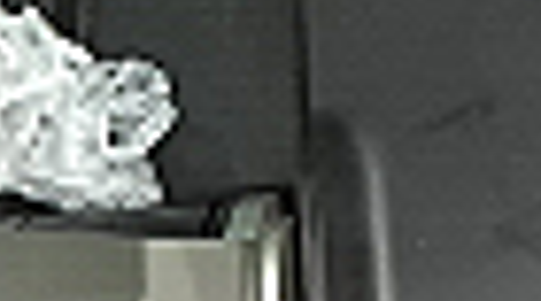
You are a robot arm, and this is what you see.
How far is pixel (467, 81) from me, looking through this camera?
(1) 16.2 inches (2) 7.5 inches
(1) 16.2 inches
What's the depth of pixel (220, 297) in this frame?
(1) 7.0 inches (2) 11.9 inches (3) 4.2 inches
(2) 11.9 inches
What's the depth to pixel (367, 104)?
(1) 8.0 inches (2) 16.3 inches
(2) 16.3 inches
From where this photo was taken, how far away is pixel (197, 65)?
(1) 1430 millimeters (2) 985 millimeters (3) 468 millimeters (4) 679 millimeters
(3) 468 millimeters
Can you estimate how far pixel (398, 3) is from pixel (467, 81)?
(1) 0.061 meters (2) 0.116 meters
(1) 0.061 meters
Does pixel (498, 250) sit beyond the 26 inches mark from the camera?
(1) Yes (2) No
(2) No
